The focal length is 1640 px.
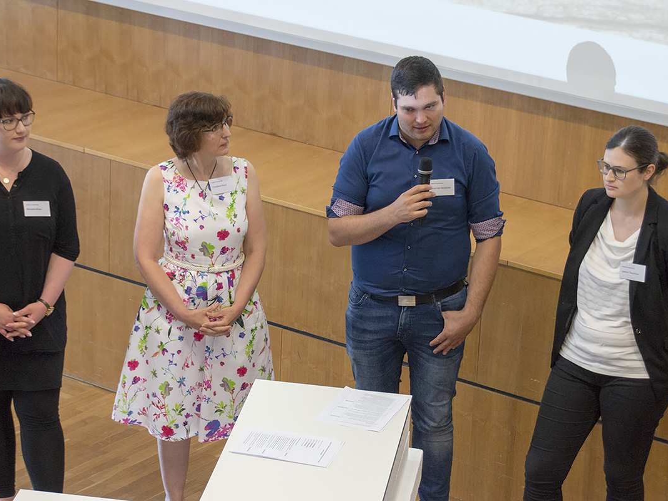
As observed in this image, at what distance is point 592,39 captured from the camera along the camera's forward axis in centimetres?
675

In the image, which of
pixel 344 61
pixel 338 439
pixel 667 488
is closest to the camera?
pixel 338 439

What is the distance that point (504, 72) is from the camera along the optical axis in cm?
710

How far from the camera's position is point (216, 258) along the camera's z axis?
568 cm

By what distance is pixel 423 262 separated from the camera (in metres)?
5.33

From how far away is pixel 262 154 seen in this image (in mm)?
8164

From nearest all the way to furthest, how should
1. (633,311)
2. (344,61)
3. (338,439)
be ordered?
(338,439)
(633,311)
(344,61)

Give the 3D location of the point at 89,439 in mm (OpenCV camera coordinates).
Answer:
(-1115, 862, 7445)

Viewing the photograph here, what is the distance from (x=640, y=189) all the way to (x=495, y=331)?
1.56 meters

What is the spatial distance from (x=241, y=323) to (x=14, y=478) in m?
0.98

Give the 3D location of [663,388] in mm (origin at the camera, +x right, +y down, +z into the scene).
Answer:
(1027, 431, 5116)

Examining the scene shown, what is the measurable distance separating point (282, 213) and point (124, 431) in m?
1.33

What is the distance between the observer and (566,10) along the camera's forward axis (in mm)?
6819

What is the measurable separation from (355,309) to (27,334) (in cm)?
109

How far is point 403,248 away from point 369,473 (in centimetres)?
170

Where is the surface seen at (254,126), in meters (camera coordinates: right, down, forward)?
(-0.42, -0.66, 8.71)

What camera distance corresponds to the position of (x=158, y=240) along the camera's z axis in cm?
563

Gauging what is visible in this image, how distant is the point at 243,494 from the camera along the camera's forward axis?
3.60 metres

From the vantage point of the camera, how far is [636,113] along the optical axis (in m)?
6.64

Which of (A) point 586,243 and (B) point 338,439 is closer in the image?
(B) point 338,439

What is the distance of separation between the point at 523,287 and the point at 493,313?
22 cm

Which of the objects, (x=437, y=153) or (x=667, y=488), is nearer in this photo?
(x=437, y=153)
